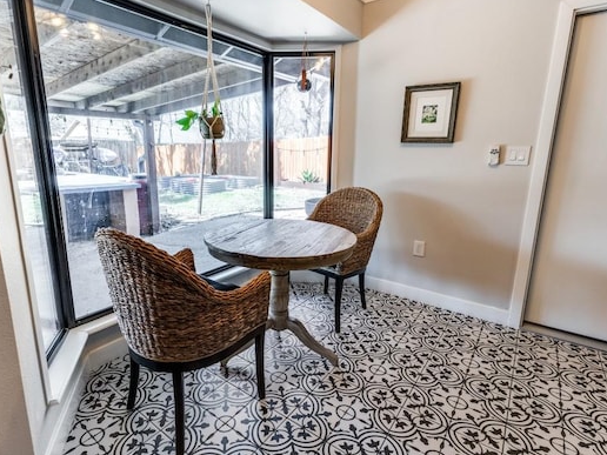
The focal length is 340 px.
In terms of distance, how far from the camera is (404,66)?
2470 mm

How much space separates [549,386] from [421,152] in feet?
5.15

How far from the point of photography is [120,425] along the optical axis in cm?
142

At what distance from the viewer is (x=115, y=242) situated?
105 centimetres

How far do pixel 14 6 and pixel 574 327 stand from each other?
347 cm

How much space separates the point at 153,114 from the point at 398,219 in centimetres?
194

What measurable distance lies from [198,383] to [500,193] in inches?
85.8

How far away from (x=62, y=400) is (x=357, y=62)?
110 inches

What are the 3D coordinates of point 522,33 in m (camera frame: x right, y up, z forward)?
(1.29, 1.15, 2.09)

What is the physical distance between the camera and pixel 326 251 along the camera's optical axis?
156cm

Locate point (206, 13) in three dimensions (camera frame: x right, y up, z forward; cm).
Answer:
(-59, 129, 196)

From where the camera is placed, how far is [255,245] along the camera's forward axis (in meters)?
1.64

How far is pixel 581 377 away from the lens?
6.34 feet

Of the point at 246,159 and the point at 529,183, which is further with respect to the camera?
the point at 246,159

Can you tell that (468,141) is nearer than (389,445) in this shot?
No

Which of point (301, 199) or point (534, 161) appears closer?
point (534, 161)

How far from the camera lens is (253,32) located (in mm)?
2419

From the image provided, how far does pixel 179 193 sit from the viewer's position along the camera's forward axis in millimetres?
2387

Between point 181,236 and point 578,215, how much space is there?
102 inches

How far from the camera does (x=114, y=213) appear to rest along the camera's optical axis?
1919 mm

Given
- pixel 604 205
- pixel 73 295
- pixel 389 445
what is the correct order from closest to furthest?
1. pixel 389 445
2. pixel 73 295
3. pixel 604 205

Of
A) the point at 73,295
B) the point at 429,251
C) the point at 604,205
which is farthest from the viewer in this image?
the point at 429,251

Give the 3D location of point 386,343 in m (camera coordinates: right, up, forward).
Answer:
(0.50, -0.72, 2.15)
